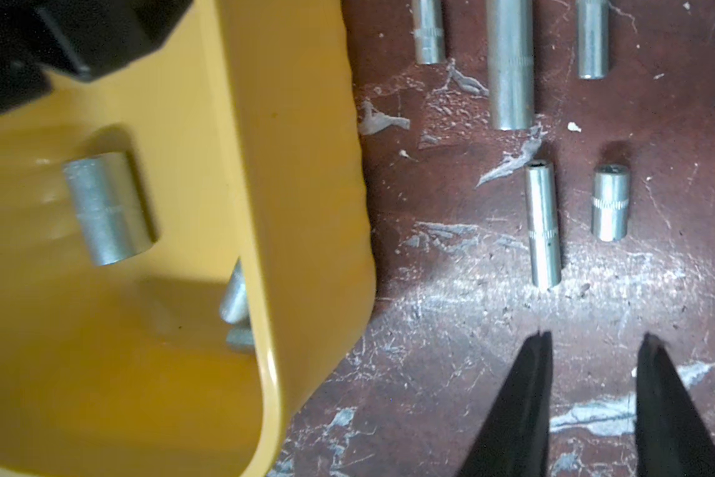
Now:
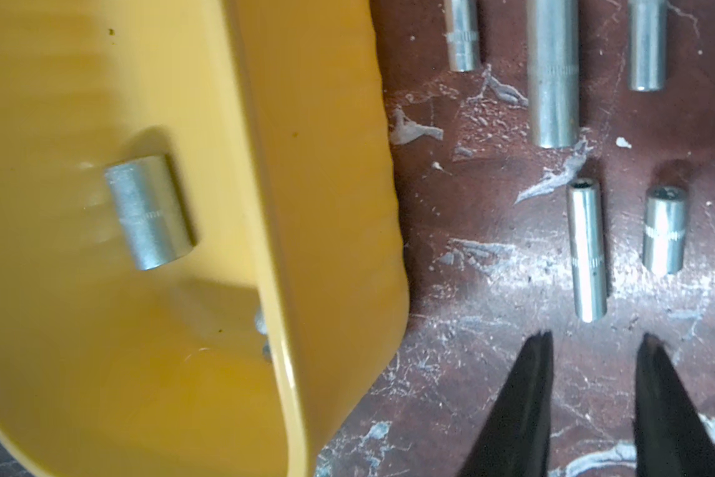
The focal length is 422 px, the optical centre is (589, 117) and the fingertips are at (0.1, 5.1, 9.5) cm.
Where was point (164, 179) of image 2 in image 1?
[125, 175]
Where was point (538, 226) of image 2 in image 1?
[498, 206]
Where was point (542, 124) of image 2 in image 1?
[501, 109]
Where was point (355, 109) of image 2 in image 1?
[331, 99]
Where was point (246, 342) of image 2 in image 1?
[208, 337]
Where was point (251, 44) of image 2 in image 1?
[236, 34]
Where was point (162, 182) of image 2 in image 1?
[123, 179]
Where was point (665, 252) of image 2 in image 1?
[612, 221]
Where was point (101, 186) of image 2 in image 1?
[59, 182]
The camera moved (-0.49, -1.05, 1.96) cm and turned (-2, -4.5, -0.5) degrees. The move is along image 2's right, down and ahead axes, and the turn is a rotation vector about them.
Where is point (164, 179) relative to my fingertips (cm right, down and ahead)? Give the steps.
Match in image 1: (125, 175)
Lens distortion: small
With the camera's turn undone = (125, 175) rotated by (2, 4.5, 0.5) degrees = (194, 153)
Shift in x = 194 - 164 = 30 px
Pixels from centre = 194 - 589 = -395 px
Depth = (focal length * move right - pixels from centre * move ahead) / shift = (422 * (-0.49) - (-395) * 1.96) / 30 = (-206.78 - (-774.2)) / 30 = 567.42 / 30 = 18.9 cm
Right of the camera ~ -19.1 cm
Down from the camera ~ 2.6 cm
From the fingertips = (right, down, depth) - fingertips = (-19.1, 2.6, 18.9) - (0.1, 5.1, 9.5) = (-19.2, -2.5, 9.4) cm
Is that point where the fingertips would close? no
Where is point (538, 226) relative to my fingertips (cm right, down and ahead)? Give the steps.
Match in image 1: (498, 206)
Lens distortion: small
With the camera's turn undone = (498, 206) rotated by (2, 4.5, 0.5) degrees = (532, 189)
Shift in y = 189 - 226 = -37 px
Pixels from centre = 189 - 117 = 72 px
Depth = (focal length * move down - pixels from centre * move ahead) / shift = (422 * (-1.05) - 72 * 1.96) / (-37) = (-443.1 - 141.12) / (-37) = -584.22 / (-37) = 15.8 cm
Right of the camera ~ -1.9 cm
Down from the camera ~ 3.8 cm
From the fingertips = (right, down, depth) - fingertips = (-1.9, 3.8, 15.8) - (0.1, 5.1, 9.5) = (-2.0, -1.3, 6.3) cm
Is that point where the fingertips would close? no
